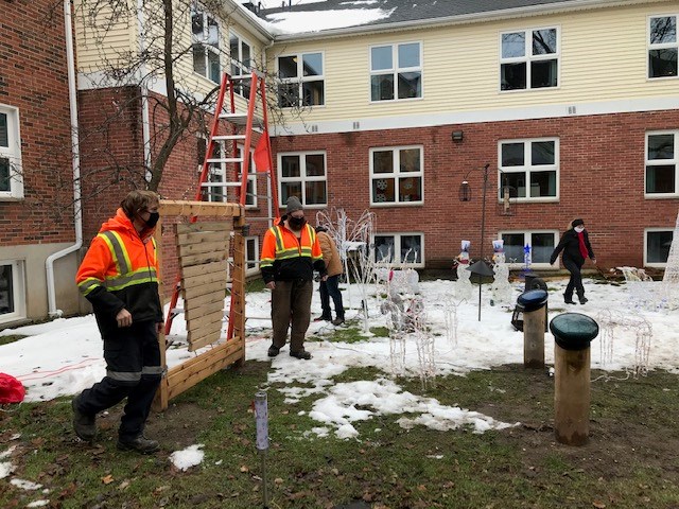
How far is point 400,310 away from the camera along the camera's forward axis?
261 inches

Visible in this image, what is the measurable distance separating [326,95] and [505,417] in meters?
12.6

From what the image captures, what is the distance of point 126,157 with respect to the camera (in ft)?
31.9

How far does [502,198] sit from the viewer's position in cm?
1422

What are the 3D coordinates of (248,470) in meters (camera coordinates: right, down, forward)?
(-0.63, 1.50, 3.56)

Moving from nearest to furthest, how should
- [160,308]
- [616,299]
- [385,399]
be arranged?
[160,308] → [385,399] → [616,299]

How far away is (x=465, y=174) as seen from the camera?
14.3 meters

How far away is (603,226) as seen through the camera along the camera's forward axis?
13.6 metres

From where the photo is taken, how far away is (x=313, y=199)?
1567 centimetres

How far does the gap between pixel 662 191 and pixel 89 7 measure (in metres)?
13.9

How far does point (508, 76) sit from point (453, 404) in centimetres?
1187

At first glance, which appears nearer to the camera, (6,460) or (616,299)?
(6,460)

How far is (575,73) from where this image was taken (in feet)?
44.5

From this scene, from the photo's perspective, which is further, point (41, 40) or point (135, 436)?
point (41, 40)

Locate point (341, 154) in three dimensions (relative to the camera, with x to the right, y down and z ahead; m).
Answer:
(0.05, -2.96, 15.16)

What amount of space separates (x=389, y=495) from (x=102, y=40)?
9.45 meters

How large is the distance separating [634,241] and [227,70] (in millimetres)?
11368

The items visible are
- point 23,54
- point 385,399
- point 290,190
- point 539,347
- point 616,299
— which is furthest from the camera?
point 290,190

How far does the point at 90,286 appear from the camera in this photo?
11.4 feet

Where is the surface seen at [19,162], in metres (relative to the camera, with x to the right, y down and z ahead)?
(-5.29, -1.52, 8.48)

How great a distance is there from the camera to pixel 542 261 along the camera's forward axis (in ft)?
46.7

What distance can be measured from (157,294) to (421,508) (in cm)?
238

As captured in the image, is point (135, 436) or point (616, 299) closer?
point (135, 436)
